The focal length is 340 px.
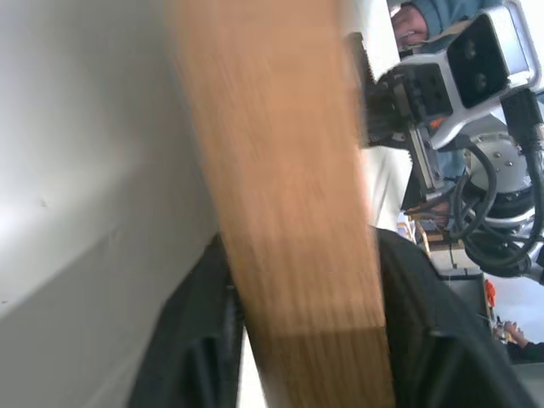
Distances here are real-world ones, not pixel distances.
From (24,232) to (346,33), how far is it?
0.322ft

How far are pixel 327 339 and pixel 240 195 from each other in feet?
0.11

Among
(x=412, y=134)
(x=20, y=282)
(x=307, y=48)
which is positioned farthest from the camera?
(x=412, y=134)

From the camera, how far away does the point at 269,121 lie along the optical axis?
0.06m

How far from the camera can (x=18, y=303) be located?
0.09 m

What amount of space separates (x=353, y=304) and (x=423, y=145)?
16.6 cm

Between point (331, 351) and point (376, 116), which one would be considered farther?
point (376, 116)

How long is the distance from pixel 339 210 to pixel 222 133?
0.03 m

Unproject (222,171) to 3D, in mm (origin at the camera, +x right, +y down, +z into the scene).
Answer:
(-10, -6, 64)

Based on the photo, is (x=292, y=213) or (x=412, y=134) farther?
(x=412, y=134)

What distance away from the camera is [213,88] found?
6.3 centimetres

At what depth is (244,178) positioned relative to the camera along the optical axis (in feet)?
0.21

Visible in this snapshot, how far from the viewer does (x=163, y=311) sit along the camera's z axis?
68mm

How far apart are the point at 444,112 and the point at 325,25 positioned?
0.548 ft

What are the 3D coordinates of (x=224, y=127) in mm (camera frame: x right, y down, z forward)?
(-9, -15, 63)

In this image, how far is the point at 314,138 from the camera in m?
0.06

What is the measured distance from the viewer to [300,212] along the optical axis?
6.3cm

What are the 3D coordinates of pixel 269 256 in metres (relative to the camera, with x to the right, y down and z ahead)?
(0.000, 0.010, 0.064)

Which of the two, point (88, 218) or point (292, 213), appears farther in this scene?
point (88, 218)

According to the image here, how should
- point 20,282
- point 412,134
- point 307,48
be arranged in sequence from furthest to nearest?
point 412,134 → point 20,282 → point 307,48

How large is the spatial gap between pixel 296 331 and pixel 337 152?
0.04m

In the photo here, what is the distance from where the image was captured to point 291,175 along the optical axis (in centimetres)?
6.3

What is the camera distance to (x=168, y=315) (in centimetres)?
6.6
